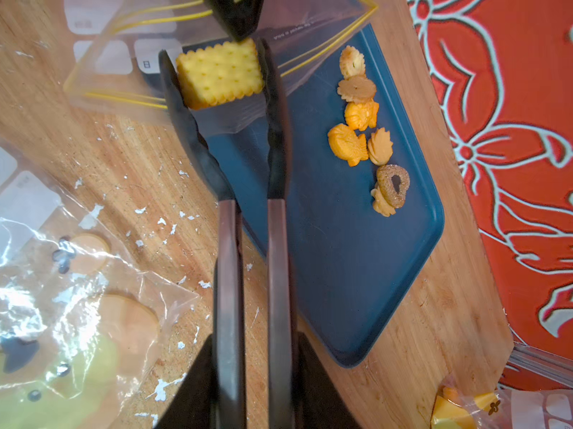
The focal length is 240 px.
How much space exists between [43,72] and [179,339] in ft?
0.696

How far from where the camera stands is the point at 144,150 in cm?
17.9

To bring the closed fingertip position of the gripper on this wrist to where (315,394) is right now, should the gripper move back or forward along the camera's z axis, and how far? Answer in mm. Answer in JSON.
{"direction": "back", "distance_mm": 28}

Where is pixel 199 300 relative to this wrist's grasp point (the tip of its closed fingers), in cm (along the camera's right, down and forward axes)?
(-6.6, 2.2, 11.1)

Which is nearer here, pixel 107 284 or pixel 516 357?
pixel 107 284

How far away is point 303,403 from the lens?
0.236 feet

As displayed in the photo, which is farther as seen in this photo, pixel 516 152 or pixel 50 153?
pixel 516 152

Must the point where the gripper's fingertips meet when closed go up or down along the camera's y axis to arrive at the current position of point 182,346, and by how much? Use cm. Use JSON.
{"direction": "down", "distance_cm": 5.7}

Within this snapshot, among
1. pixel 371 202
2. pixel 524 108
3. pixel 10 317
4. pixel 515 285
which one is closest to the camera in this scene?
pixel 10 317

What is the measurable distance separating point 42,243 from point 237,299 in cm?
16.3

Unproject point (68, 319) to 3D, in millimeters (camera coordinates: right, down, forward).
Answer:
(-154, 69, 153)

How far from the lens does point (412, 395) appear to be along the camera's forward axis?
0.385 meters

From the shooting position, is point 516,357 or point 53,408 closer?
point 53,408

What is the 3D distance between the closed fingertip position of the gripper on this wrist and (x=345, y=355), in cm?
24.4

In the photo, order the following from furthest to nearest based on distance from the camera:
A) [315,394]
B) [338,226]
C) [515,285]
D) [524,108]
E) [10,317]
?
[515,285] > [524,108] > [338,226] > [10,317] > [315,394]

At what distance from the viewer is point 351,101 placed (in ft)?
0.911

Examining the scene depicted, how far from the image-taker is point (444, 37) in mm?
398

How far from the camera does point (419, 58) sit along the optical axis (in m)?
0.387

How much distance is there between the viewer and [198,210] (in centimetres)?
20.4

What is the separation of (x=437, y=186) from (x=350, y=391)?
313 mm

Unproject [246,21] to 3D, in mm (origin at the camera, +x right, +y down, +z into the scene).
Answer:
(-21, -93, 121)

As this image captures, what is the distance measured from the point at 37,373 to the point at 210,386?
17.2 centimetres

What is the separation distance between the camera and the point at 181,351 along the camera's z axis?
0.651 feet

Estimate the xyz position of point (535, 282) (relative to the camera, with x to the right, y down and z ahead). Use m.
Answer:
(0.467, 0.120, 0.524)

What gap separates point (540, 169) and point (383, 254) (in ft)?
0.979

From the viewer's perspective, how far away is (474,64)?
397mm

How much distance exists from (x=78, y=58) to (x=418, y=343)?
50.8 cm
